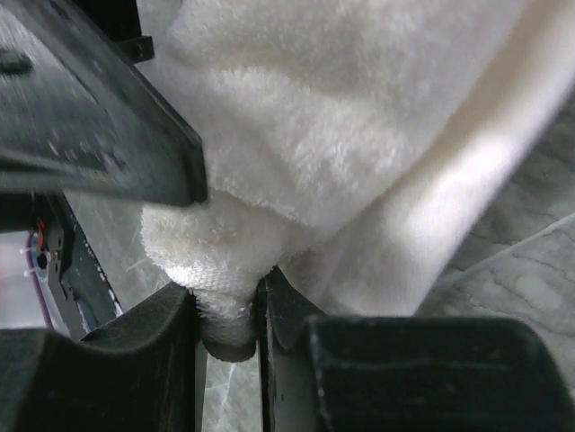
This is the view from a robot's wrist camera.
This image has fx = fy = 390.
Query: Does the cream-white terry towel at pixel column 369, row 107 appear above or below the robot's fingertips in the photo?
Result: above
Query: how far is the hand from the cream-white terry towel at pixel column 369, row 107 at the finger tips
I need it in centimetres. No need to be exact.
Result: 8
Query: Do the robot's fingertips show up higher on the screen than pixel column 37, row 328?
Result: yes
